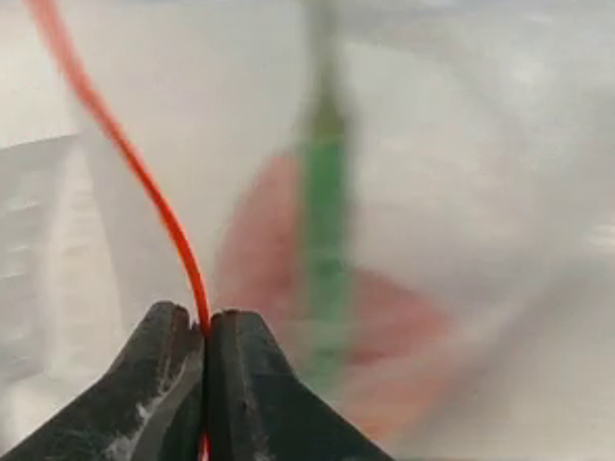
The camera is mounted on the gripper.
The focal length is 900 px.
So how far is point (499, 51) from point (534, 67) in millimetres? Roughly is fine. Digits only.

16

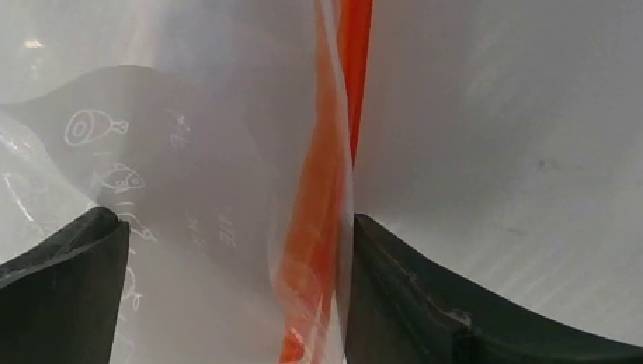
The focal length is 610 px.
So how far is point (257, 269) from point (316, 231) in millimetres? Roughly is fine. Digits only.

21

